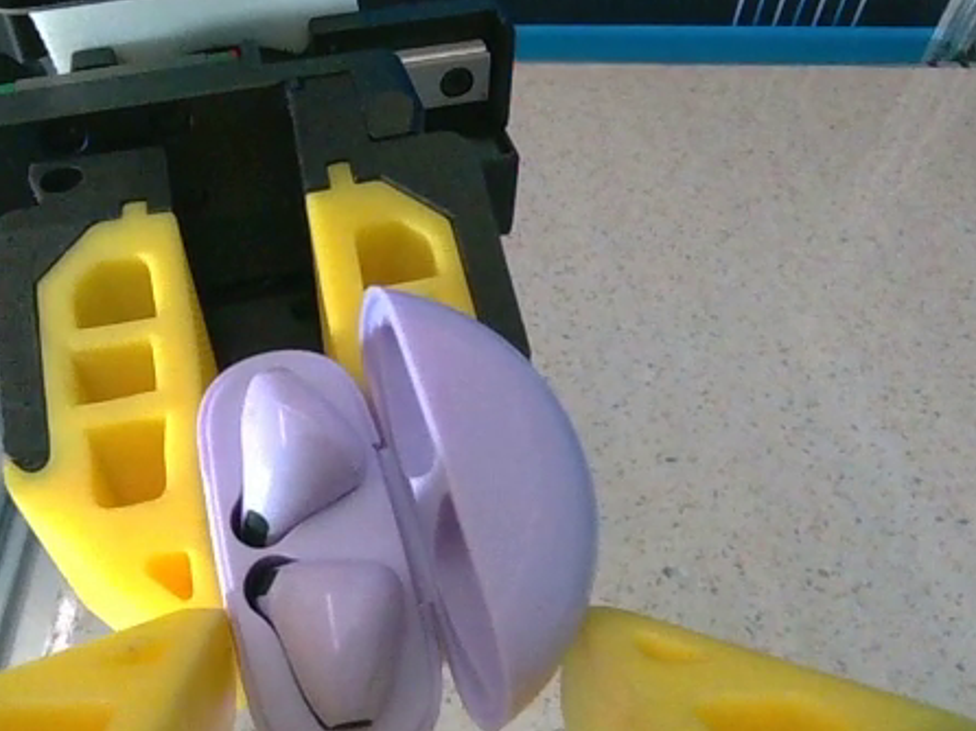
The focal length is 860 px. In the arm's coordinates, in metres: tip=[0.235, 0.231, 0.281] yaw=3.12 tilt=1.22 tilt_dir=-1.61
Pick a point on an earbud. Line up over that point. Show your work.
Earbud: pixel (305, 456)
Where the gripper would land: (396, 650)
Error right in the image ≈ -0.010 m
Error up in the image ≈ 0.014 m
Image right, in the arm's axes = (cos(yaw), sin(yaw)) = (cos(3.12), sin(3.12)) = (-1.000, 0.022)
Image up, in the arm's axes = (-sin(yaw), cos(yaw)) = (-0.022, -1.000)
Move = error right · image right + error up · image up = -0.010 · (-1.000, 0.022) + 0.014 · (-0.022, -1.000) = (0.010, -0.014) m
Goal = tip + move = (0.235, 0.231) + (0.010, -0.014) = (0.245, 0.217) m
Length of the move = √(0.010² + (-0.014)²) = 0.017 m
Lined up before moving (within 0.02 m)? 0.017 < 0.02, so yes
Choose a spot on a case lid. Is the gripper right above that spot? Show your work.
Case lid: pixel (475, 427)
Where the gripper would land: (396, 650)
Error right in the image ≈ 0.007 m
Error up in the image ≈ 0.012 m
Image right, in the arm's axes = (cos(yaw), sin(yaw)) = (cos(3.12), sin(3.12)) = (-1.000, 0.022)
Image up, in the arm's axes = (-sin(yaw), cos(yaw)) = (-0.022, -1.000)
Move = error right · image right + error up · image up = 0.007 · (-1.000, 0.022) + 0.012 · (-0.022, -1.000) = (-0.007, -0.012) m
Goal = tip + move = (0.235, 0.231) + (-0.007, -0.012) = (0.228, 0.219) m
Length of the move = √((-0.007)² + (-0.012)²) = 0.014 m
Lined up (within 0.02 m)? 0.014 < 0.02, so yes
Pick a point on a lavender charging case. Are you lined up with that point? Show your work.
Lavender charging case: pixel (475, 497)
Where the gripper would land: (396, 650)
Error right in the image ≈ 0.007 m
Error up in the image ≈ 0.005 m
Image right, in the arm's axes = (cos(yaw), sin(yaw)) = (cos(3.12), sin(3.12)) = (-1.000, 0.022)
Image up, in the arm's axes = (-sin(yaw), cos(yaw)) = (-0.022, -1.000)
Move = error right · image right + error up · image up = 0.007 · (-1.000, 0.022) + 0.005 · (-0.022, -1.000) = (-0.007, -0.005) m
Goal = tip + move = (0.235, 0.231) + (-0.007, -0.005) = (0.228, 0.226) m
Length of the move = √((-0.007)² + (-0.005)²) = 0.009 m
Lined up (within 0.02 m)? 0.009 < 0.02, so yes
